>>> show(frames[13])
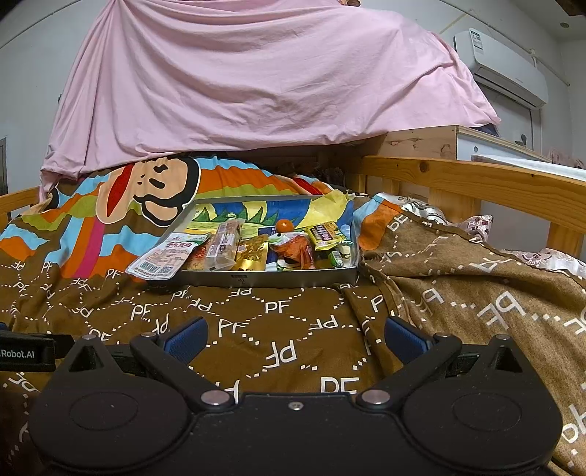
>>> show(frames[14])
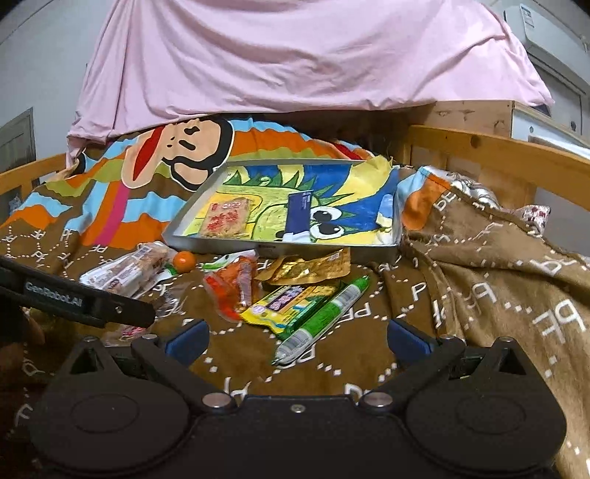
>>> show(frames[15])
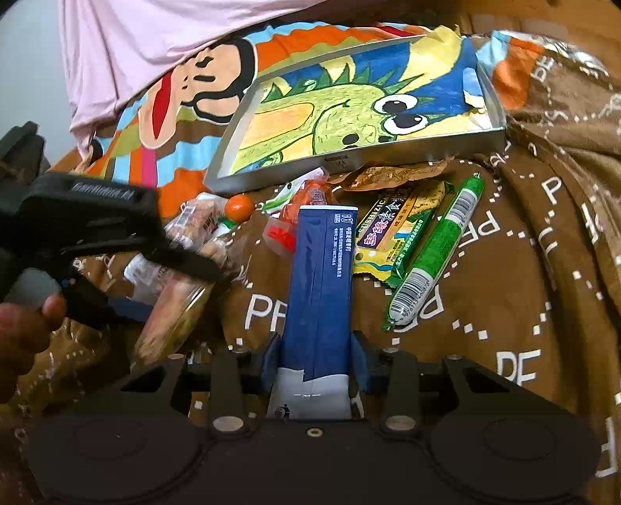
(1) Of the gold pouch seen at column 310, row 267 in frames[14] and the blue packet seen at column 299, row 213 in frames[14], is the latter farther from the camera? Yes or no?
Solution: Yes.
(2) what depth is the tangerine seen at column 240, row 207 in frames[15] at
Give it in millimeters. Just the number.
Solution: 313
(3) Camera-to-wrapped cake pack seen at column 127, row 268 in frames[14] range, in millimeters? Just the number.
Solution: 301
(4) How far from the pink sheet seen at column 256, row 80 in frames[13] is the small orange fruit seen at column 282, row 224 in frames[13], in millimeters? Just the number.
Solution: 474
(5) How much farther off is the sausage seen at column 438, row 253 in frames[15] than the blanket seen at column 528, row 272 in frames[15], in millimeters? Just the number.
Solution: 37
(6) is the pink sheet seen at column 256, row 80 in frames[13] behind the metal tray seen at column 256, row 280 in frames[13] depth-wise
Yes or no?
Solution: Yes.
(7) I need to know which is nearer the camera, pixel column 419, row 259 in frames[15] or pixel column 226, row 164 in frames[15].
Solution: pixel column 419, row 259 in frames[15]
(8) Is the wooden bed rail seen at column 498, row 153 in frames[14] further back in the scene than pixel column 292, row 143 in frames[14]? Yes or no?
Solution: No.
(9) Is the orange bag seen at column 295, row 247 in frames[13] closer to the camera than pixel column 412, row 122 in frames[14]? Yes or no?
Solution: Yes.
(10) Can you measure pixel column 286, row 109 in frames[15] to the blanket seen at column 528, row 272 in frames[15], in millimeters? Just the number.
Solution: 403
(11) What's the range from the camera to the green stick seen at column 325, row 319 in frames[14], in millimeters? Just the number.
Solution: 239
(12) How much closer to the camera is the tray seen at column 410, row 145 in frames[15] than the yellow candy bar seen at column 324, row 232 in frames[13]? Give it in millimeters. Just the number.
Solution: 191
